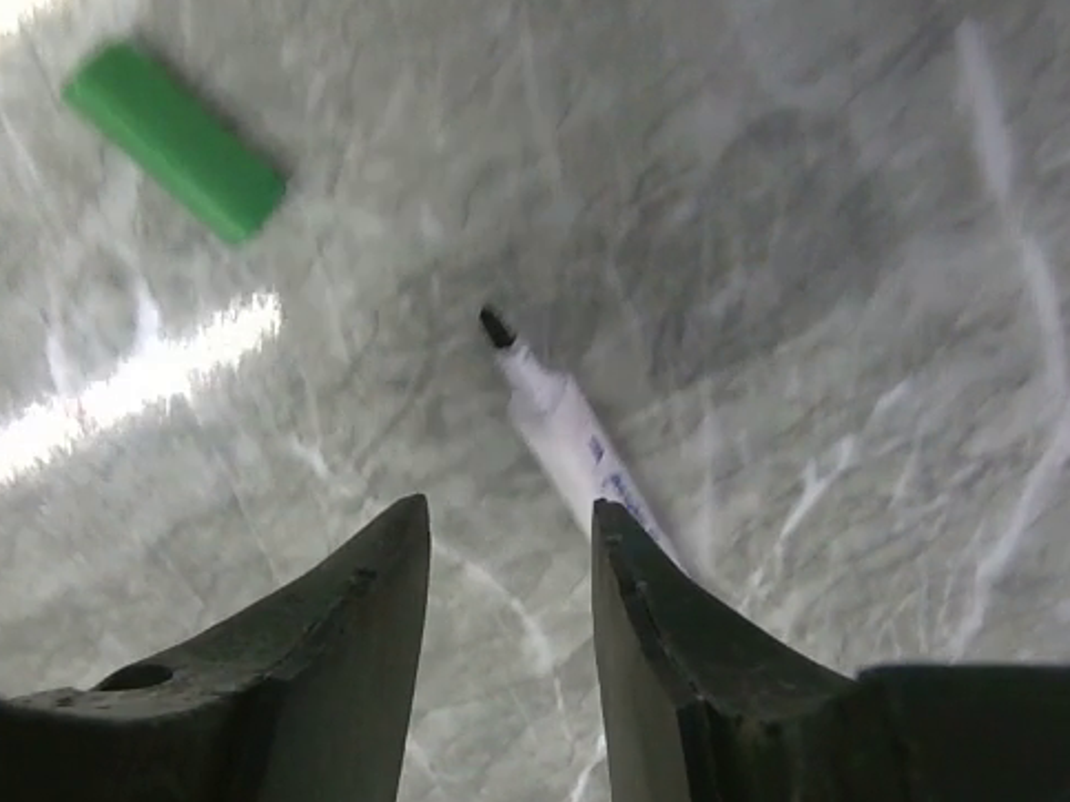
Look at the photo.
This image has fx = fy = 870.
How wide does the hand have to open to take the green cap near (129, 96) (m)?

0.012 metres

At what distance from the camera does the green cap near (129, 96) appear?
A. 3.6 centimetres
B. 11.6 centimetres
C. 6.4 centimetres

B

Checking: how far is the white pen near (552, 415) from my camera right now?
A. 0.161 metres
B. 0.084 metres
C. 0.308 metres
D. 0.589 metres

A

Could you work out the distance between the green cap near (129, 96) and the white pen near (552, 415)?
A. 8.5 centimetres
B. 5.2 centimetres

A

